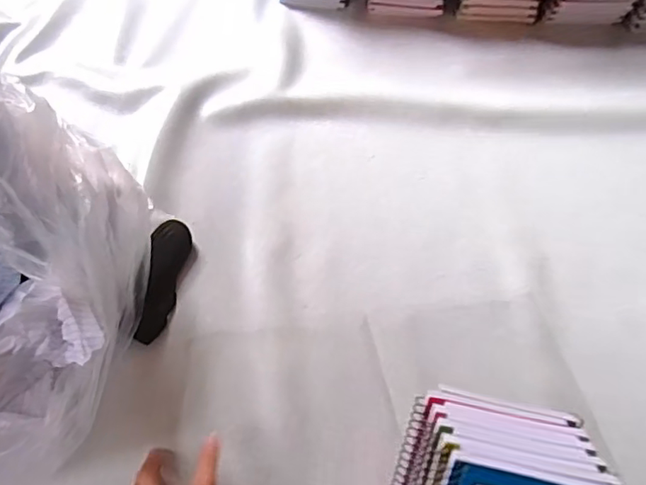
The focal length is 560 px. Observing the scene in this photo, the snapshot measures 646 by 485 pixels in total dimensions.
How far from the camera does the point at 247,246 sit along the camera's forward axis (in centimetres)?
56.1

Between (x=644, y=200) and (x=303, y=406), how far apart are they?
1.322 ft

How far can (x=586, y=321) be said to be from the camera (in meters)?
0.568

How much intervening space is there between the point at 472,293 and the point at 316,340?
15.1cm

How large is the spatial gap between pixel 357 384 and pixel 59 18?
59.7cm

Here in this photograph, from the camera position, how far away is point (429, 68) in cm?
70.9

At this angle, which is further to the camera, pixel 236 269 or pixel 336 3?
pixel 336 3

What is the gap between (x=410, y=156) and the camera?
2.089ft

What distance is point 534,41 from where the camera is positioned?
0.744 m

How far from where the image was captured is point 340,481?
480 mm

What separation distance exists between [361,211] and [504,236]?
136 millimetres

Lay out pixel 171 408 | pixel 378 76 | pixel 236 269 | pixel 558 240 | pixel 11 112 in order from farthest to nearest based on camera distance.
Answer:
pixel 378 76 → pixel 558 240 → pixel 236 269 → pixel 171 408 → pixel 11 112

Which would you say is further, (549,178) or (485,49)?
(485,49)

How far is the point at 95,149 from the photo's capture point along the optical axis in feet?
1.505

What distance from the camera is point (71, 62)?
2.124 ft

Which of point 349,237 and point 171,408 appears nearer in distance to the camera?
point 171,408

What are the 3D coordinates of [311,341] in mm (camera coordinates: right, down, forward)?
(-15, 86, 526)

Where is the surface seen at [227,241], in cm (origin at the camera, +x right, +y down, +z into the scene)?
(-9.8, -0.3, 56.1)

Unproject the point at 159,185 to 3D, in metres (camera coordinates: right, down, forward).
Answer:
(-0.176, -0.061, 0.579)

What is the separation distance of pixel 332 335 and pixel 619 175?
351 millimetres

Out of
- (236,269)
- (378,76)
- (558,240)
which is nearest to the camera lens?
(236,269)

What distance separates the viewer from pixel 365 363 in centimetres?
52.5

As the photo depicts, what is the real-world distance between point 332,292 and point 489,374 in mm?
143
